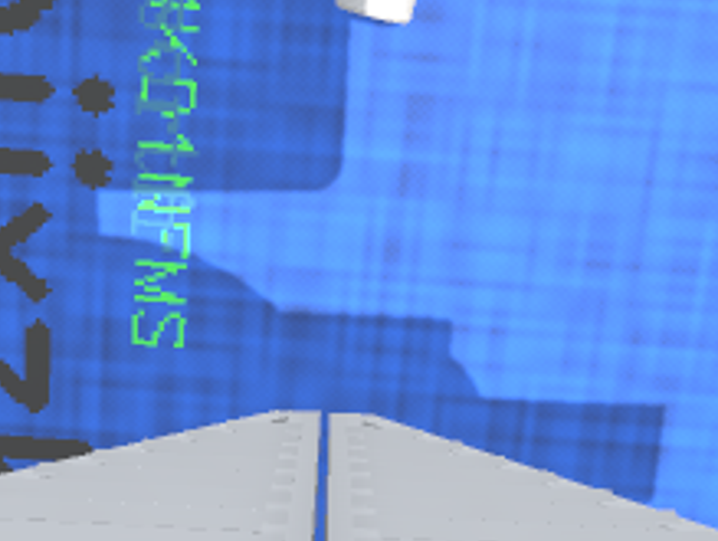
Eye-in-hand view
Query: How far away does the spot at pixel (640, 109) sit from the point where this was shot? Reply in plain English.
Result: 15.7 centimeters from the camera.
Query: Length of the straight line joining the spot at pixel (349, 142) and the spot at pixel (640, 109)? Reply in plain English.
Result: 3.8 centimeters
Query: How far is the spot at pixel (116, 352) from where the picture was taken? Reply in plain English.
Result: Close to 16.3 centimeters.
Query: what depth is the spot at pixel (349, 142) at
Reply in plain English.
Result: The depth is 15.7 centimeters.
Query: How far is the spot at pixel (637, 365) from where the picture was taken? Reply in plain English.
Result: The depth is 16.7 centimeters.
